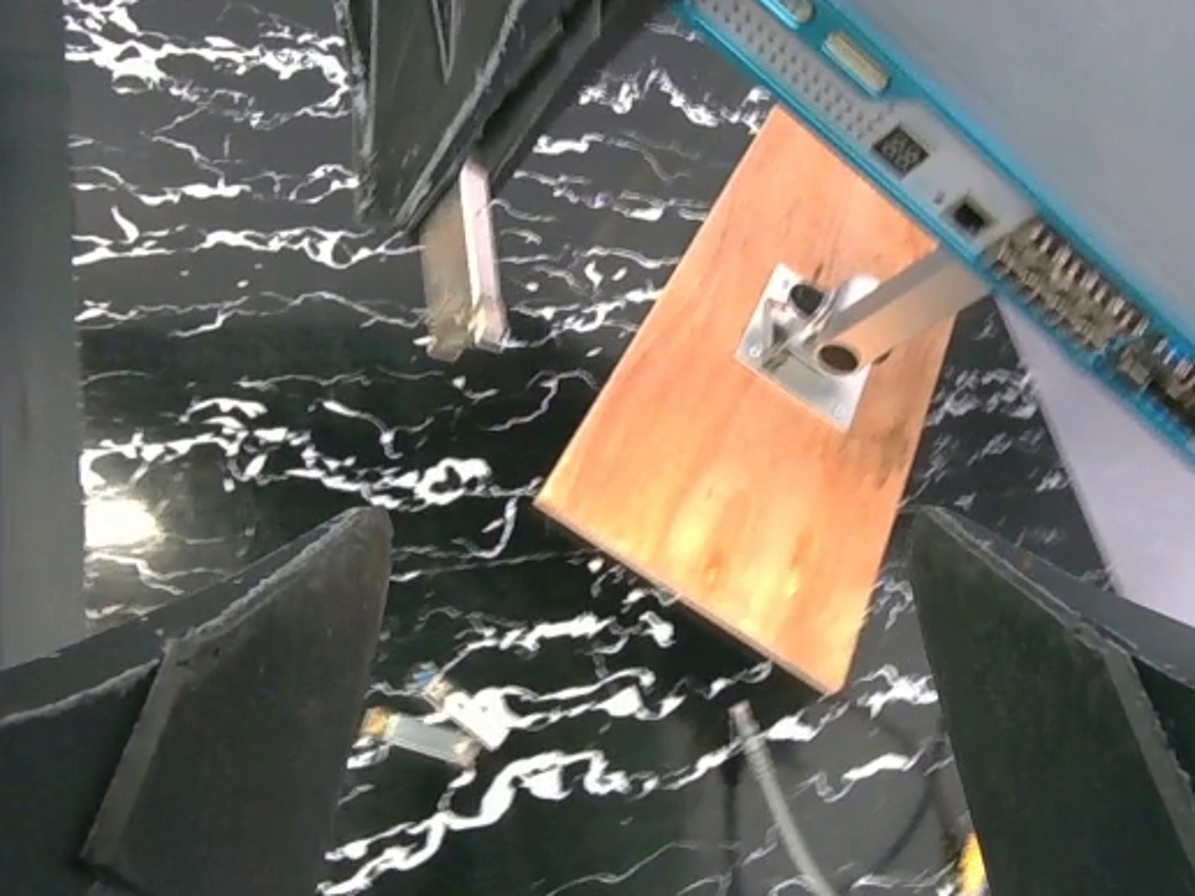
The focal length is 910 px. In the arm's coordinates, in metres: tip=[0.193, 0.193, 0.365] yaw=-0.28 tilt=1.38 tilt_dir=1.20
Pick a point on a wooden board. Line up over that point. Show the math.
Wooden board: at (702, 478)
Going straight down, the gripper lands at: (335, 765)
Offset right in the picture ≈ 0.197 m
Offset up in the picture ≈ 0.181 m
Picture right, in the arm's axes = (cos(yaw), sin(yaw)) = (cos(-0.28), sin(-0.28)) = (0.961, -0.276)
Picture up, in the arm's axes = (-sin(yaw), cos(yaw)) = (0.276, 0.961)
Move = offset right × picture right + offset up × picture up = 0.197 × (0.961, -0.276) + 0.181 × (0.276, 0.961) = (0.239, 0.120) m
Target = tip + move = (0.193, 0.193) + (0.239, 0.120) = (0.432, 0.313) m
Distance to move = √(0.239² + 0.120²) = 0.267 m
Lined up to begin with (within 0.02 m)? 0.267 ≥ 0.02, so no
